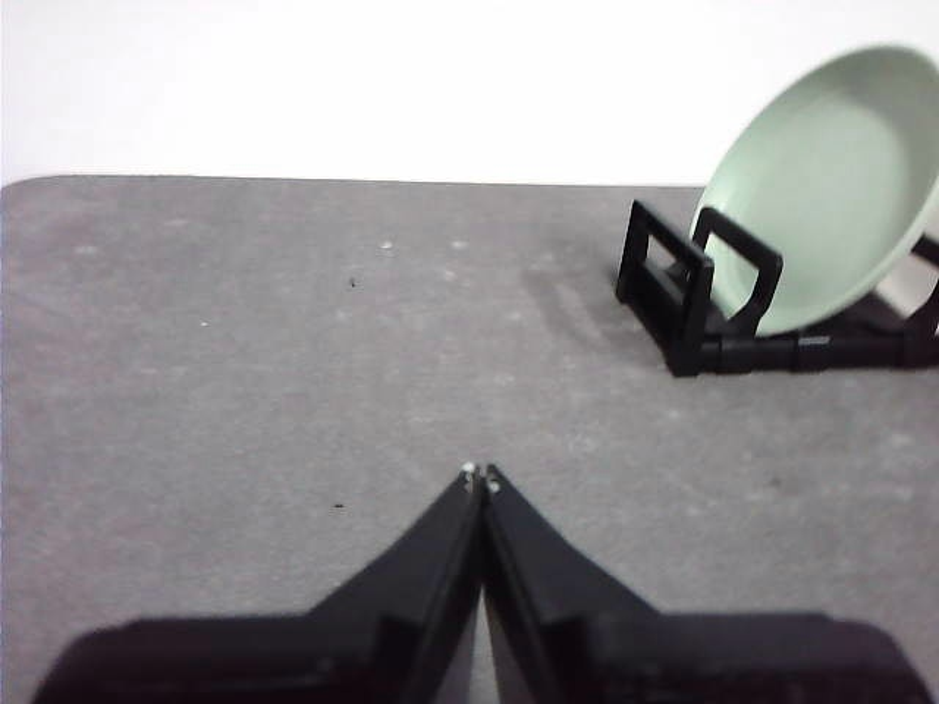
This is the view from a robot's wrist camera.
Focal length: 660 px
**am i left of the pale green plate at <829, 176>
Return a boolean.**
true

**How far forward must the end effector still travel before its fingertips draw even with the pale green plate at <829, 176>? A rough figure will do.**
~35 cm

